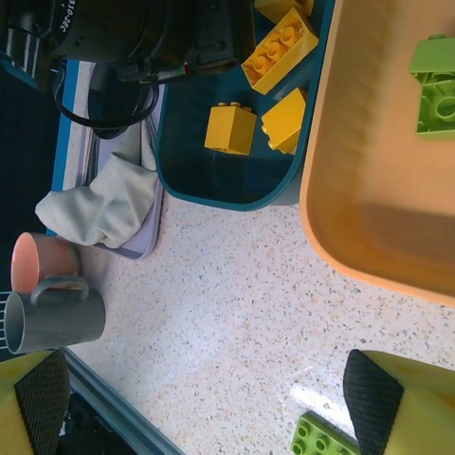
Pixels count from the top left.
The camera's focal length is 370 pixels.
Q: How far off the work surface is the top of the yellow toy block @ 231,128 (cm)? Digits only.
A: 3.6
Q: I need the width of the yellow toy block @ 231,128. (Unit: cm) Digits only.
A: 4.3
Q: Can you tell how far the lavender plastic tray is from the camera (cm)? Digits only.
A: 46.5
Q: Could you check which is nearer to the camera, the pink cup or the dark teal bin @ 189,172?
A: dark teal bin
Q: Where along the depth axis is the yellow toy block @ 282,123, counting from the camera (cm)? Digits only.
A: 29.3
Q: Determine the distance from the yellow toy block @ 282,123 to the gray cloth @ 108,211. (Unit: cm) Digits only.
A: 26.7
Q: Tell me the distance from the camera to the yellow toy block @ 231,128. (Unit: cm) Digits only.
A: 33.3
